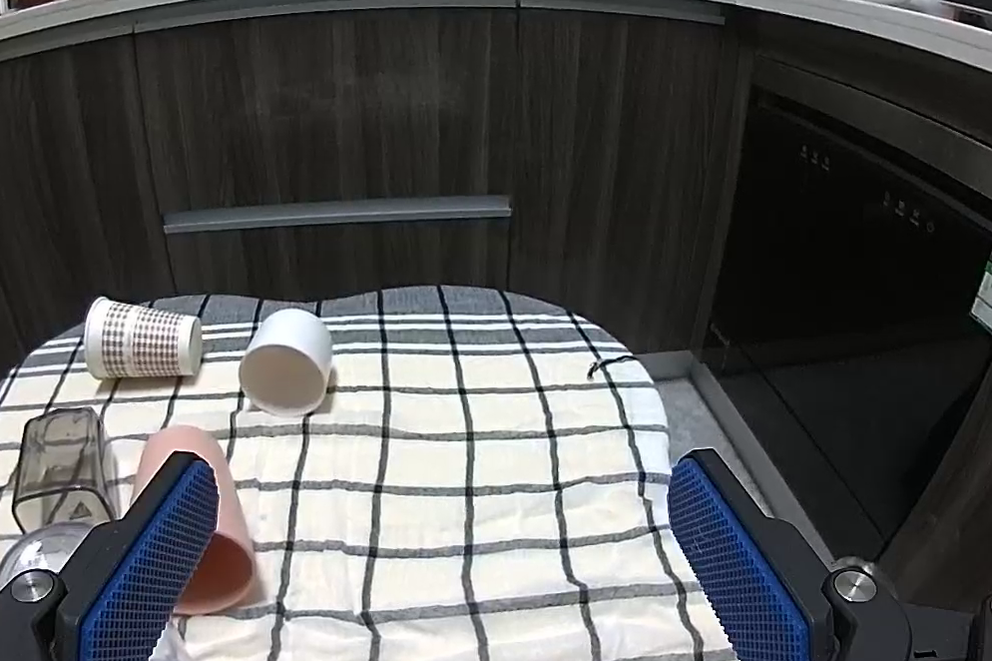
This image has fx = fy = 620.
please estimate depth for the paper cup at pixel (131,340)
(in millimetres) 465mm
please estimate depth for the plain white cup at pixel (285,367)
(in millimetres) 442mm
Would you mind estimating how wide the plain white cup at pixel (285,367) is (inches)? 2.5in
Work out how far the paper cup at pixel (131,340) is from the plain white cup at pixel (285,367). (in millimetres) 146mm
